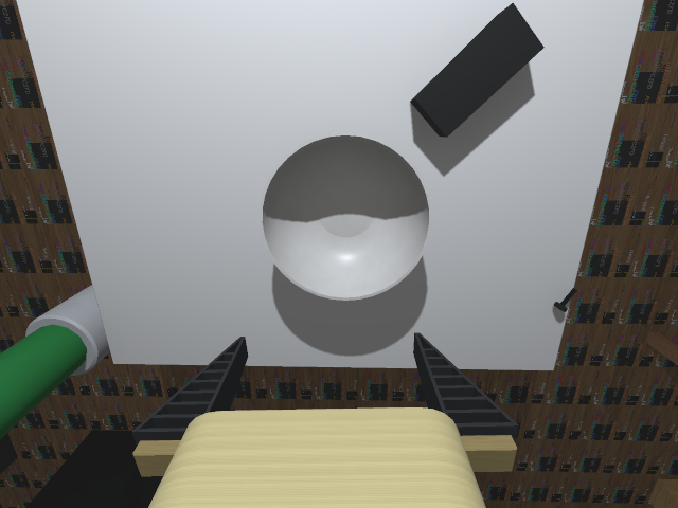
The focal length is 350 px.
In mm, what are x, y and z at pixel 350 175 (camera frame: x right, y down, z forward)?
(12, -83, 370)

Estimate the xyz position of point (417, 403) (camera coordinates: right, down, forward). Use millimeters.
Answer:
(363, 689, 1610)

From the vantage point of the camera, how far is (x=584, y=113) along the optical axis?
347 millimetres

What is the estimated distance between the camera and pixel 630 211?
128.3 cm

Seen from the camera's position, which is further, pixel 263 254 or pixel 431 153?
pixel 263 254

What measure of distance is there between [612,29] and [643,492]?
237.5cm

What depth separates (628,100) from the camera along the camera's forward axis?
1.159 metres

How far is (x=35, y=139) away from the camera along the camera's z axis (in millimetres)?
1261

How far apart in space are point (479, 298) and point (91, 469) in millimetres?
1879

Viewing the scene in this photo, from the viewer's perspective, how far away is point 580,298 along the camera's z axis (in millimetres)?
1408

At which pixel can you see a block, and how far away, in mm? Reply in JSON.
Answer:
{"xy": [478, 71], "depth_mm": 310}

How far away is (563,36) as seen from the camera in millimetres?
326

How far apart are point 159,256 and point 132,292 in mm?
63

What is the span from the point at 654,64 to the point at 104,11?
59.47 inches

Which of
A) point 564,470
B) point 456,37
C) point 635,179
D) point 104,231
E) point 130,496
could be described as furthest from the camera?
point 564,470

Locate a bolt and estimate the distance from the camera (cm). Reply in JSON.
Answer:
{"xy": [565, 301], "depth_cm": 40.7}

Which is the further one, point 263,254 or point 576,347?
point 576,347

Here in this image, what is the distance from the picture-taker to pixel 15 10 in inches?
44.31

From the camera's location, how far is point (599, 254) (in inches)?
52.84
